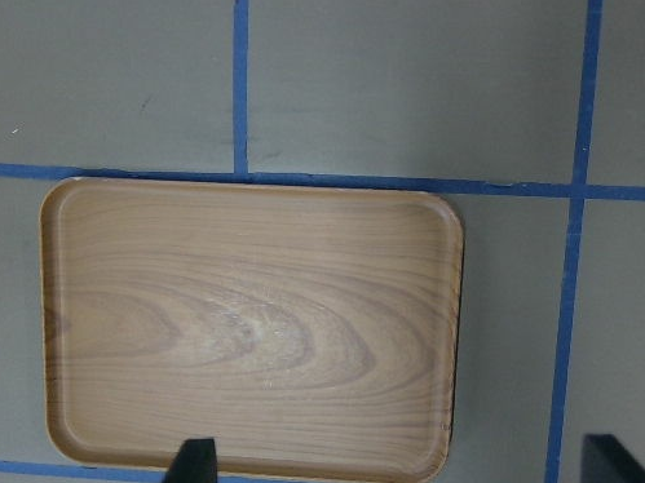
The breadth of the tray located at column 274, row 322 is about 316 mm.
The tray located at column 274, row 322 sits 455 mm from the camera.
